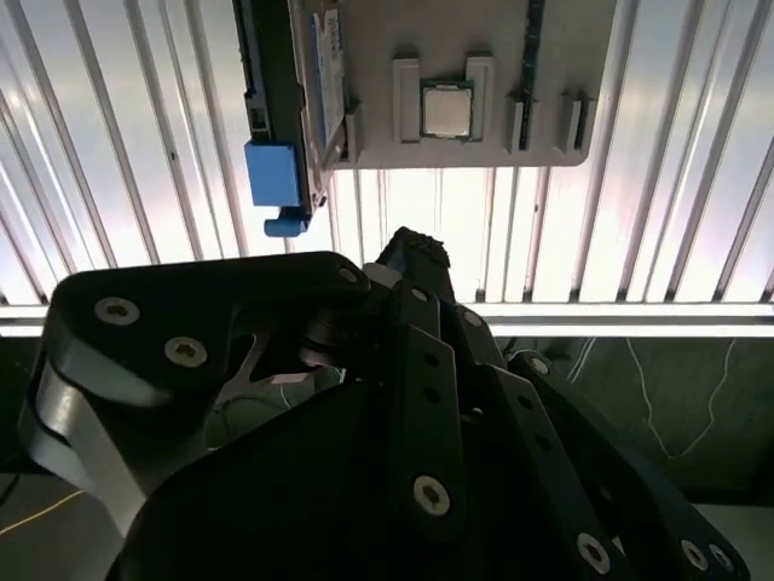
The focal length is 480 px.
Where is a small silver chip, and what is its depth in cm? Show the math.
Position in the image: (448, 103)
Endpoints: (447, 85), (447, 137)
Size in pixels = 137 - 85 = 52 px
True size ≈ 3.3 cm
Depth = focal length × true size / size in pixels = 480 × 3.3 / 52 = 30.5 cm
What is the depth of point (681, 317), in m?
0.415
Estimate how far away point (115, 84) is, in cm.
33.8
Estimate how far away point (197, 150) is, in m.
0.361
